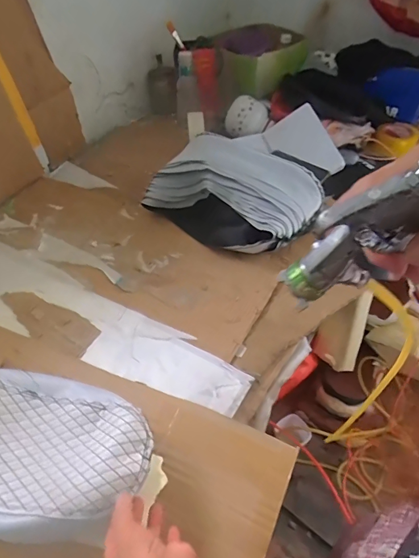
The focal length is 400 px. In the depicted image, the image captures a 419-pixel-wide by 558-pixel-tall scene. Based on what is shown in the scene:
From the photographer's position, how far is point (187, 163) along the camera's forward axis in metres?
0.857

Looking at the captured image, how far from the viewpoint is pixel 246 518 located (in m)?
0.522

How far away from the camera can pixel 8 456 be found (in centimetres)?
49.8

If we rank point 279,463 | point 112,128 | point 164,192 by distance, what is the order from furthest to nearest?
point 112,128 > point 164,192 > point 279,463

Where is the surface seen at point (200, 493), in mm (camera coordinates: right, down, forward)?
(-12, 294, 540)

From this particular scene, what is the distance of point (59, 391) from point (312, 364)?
3.051 feet

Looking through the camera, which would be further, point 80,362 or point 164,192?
point 164,192

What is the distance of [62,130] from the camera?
1050 mm

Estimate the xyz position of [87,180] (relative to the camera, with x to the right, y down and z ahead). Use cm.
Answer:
(-31.0, -25.0, 103.2)

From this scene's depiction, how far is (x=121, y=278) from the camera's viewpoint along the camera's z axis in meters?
0.809

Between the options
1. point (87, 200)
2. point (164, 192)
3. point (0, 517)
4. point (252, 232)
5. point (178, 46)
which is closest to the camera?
point (0, 517)

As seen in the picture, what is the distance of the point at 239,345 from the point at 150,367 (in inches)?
6.16

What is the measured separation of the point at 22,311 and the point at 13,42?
571mm

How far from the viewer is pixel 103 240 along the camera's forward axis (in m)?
0.879

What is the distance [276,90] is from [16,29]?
2.147 ft

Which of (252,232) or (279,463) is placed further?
(252,232)

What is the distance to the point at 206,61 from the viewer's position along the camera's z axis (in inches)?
43.48

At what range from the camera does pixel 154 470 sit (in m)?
0.545

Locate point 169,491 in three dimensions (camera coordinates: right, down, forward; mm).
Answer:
(-56, 293, 544)

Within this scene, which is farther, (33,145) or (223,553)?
(33,145)

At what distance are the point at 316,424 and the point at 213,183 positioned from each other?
0.858 metres

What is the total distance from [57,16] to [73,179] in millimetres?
379

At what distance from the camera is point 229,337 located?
70.1 cm
